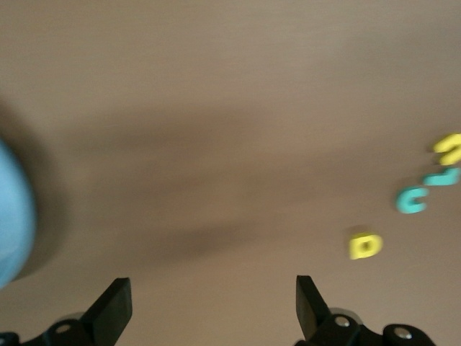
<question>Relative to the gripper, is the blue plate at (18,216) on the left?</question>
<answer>Yes</answer>
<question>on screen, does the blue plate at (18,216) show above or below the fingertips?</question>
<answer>Above</answer>
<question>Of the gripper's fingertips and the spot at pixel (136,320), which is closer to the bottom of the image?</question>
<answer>The spot at pixel (136,320)</answer>
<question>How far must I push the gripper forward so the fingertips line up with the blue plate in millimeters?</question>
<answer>About 59 mm</answer>
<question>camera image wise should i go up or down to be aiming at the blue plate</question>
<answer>Up</answer>
